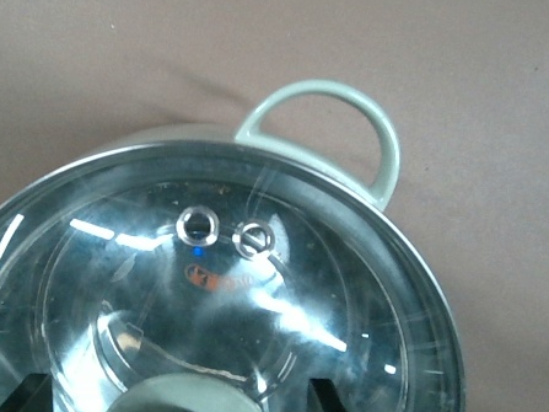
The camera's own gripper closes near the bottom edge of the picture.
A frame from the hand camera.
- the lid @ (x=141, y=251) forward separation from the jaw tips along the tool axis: 62 millimetres.
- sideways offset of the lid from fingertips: 22 millimetres to the left.
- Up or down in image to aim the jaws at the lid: Up.
